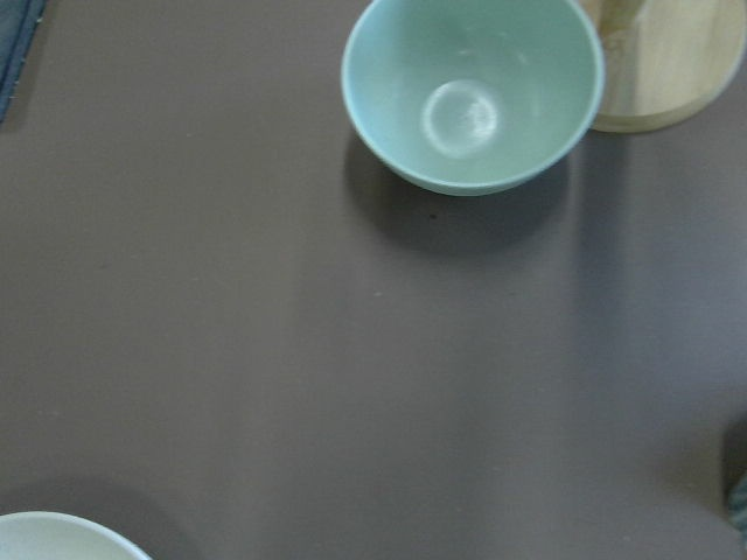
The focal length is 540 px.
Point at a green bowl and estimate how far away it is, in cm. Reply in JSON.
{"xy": [468, 93], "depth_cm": 33.4}
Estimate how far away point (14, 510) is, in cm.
31.7
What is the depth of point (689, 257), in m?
0.305
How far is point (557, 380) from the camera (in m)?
0.298
